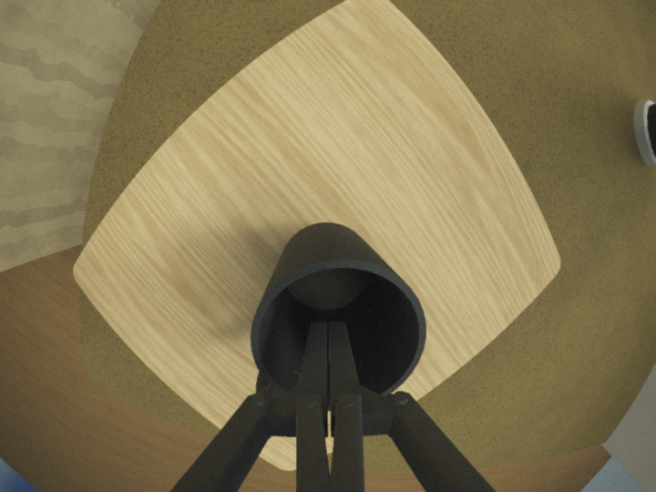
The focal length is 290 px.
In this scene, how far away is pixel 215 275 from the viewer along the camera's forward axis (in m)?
0.205

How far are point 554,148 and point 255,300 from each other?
0.294m

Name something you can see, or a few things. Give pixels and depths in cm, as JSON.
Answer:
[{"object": "mug", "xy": [336, 298], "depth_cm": 20.9}]

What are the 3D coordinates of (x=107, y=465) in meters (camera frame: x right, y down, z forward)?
(-1.470, 1.464, 1.128)

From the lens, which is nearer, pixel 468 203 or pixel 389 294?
pixel 389 294

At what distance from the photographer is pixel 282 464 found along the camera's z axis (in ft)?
0.820

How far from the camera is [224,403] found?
0.229 m

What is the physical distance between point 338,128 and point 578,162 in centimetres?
24.1

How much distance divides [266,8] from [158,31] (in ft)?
0.304

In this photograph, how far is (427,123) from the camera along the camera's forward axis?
0.191 m

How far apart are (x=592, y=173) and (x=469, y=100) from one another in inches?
6.72

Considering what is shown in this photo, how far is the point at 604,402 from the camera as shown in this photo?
11.36 inches

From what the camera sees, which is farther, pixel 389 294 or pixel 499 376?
pixel 499 376

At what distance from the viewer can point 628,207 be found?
21.7cm

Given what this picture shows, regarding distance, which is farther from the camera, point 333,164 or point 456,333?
point 456,333

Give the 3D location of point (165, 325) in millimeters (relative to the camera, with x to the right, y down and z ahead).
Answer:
(-137, 67, 211)

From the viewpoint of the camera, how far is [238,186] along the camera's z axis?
0.634ft

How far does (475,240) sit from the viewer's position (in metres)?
0.211
